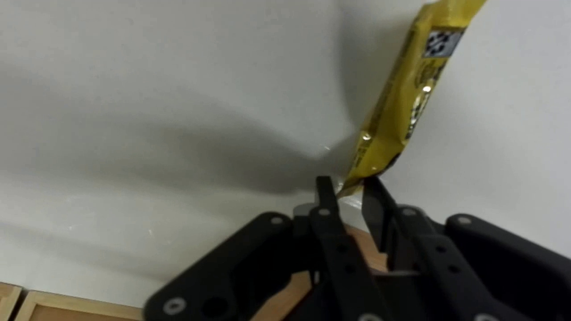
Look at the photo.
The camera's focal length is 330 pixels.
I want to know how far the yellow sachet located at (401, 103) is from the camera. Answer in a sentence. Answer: The distance from the camera to the yellow sachet located at (401, 103) is 136 millimetres.
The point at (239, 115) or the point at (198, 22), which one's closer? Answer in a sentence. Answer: In the depth comparison of the point at (198, 22) and the point at (239, 115), the closer one is the point at (198, 22).
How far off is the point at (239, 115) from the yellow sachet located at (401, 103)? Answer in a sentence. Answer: Taking depth into account, the yellow sachet located at (401, 103) and the point at (239, 115) are 70 millimetres apart.
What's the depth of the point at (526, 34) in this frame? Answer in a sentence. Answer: The distance between the lens and the point at (526, 34) is 139 millimetres.
